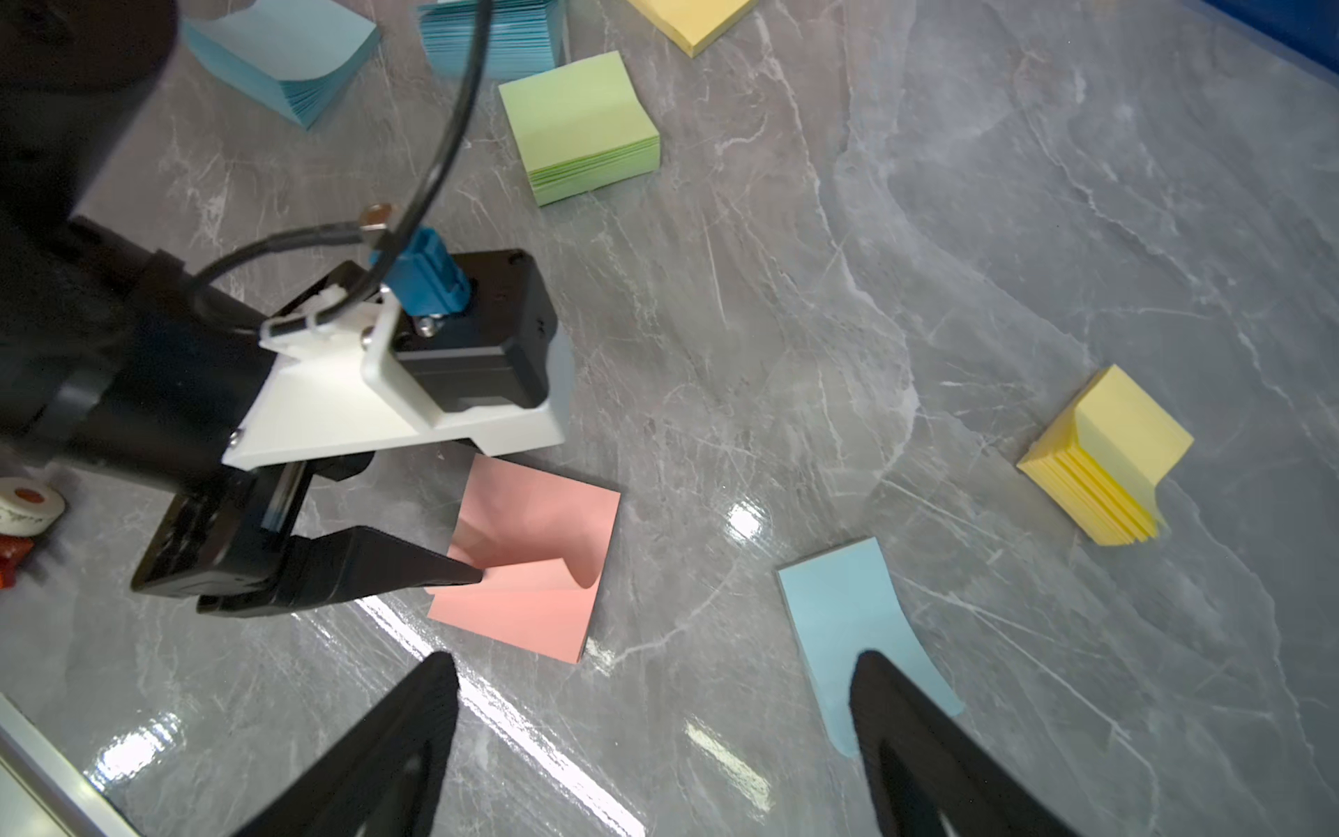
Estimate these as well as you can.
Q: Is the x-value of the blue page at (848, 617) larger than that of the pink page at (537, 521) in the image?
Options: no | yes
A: yes
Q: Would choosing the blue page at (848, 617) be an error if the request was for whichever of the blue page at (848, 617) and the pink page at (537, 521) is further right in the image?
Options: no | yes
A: no
